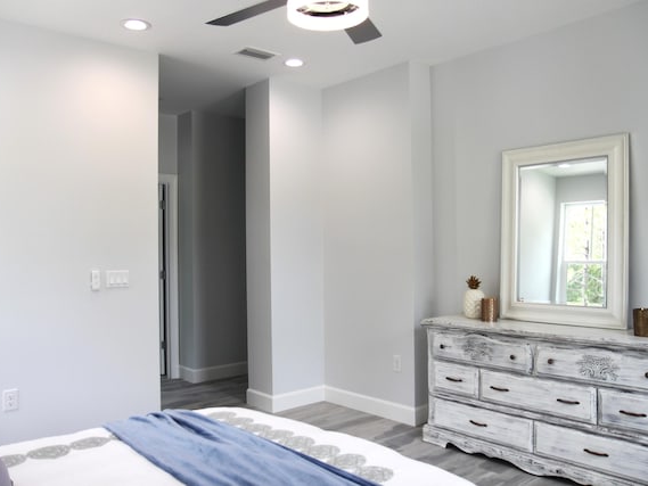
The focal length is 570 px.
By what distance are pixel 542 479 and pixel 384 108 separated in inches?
112

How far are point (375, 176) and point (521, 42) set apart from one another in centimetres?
143

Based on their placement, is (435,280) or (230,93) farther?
(230,93)

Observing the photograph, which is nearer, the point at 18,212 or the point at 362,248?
the point at 18,212

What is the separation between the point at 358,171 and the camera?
4.70 metres

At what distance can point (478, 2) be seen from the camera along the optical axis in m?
3.27

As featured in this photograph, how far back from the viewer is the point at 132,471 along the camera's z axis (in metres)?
1.83

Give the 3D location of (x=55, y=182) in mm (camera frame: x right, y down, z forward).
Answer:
(-1700, -382, 3619)

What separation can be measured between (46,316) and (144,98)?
161 centimetres

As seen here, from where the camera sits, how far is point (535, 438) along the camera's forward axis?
3.24 metres

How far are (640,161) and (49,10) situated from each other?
139 inches

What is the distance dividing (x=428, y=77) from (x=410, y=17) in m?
1.02

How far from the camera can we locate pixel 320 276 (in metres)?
5.00

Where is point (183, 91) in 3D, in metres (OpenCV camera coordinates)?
(-1.26, -1.37, 5.16)

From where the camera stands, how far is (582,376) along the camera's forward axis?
3064mm

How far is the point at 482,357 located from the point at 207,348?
3229 mm

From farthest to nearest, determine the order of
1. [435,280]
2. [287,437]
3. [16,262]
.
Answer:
[435,280]
[16,262]
[287,437]

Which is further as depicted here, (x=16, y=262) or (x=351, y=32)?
(x=16, y=262)

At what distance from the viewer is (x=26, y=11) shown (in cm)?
333

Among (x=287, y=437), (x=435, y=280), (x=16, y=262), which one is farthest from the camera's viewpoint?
(x=435, y=280)

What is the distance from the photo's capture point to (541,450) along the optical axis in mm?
3217

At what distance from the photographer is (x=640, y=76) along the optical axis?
3.30m

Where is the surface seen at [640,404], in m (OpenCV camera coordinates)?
(1.59, 0.81, 2.84)
